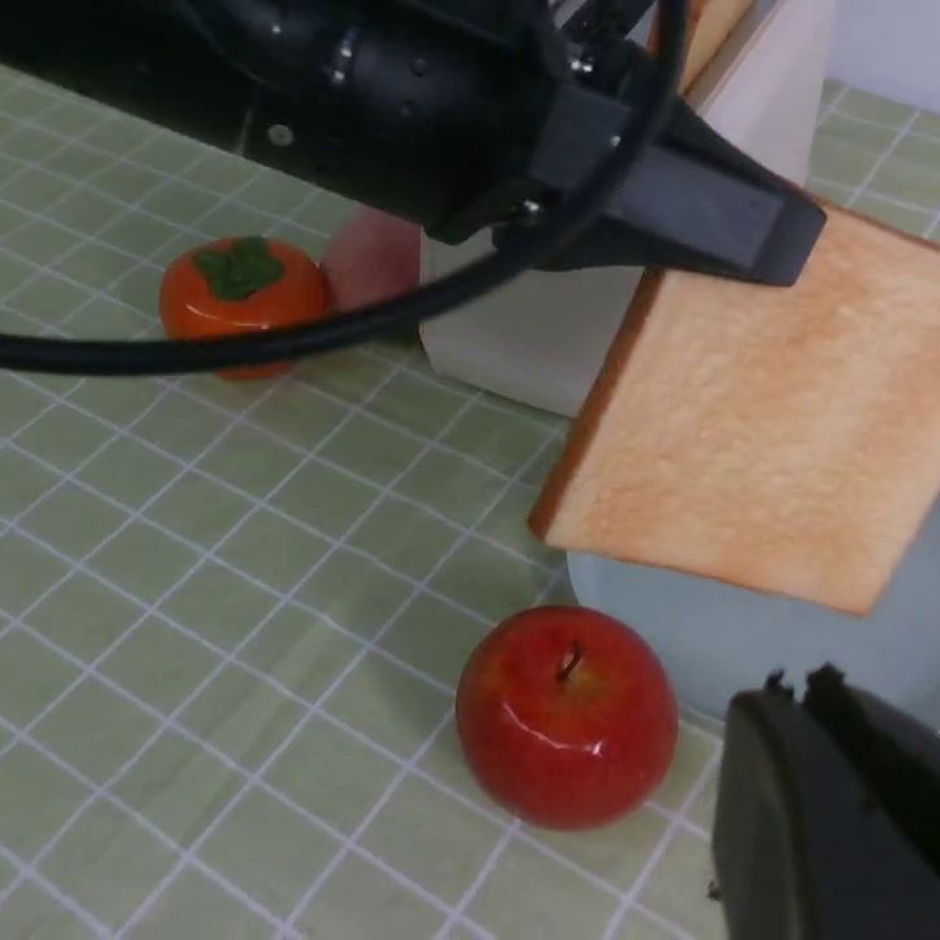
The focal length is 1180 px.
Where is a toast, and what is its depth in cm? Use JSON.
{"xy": [789, 406], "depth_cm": 31.4}
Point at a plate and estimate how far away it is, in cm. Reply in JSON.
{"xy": [934, 650], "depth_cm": 49.1}
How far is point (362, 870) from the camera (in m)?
0.452
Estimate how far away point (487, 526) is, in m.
0.566
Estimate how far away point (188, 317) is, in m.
0.623
